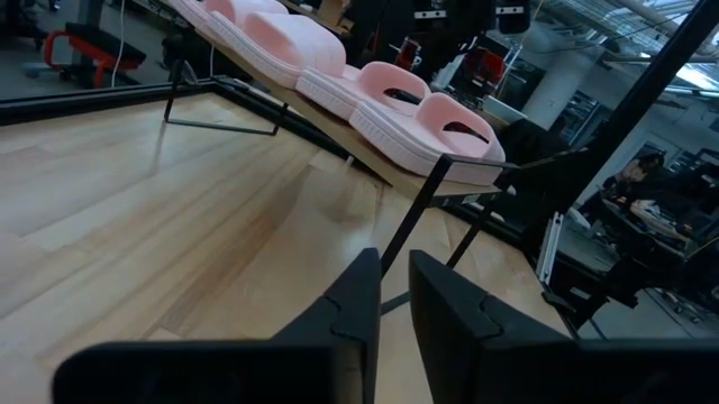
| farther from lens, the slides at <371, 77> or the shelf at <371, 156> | the slides |
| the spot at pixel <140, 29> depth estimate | 2738 millimeters |
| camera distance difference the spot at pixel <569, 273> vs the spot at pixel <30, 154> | 438 millimeters |
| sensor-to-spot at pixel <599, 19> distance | 3920 millimeters |
